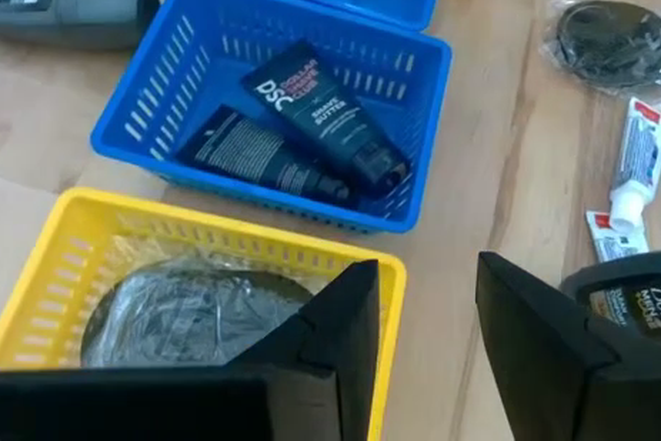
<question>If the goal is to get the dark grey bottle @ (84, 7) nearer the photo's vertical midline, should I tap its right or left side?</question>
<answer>left</answer>
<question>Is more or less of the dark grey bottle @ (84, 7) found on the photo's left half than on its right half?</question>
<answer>more</answer>
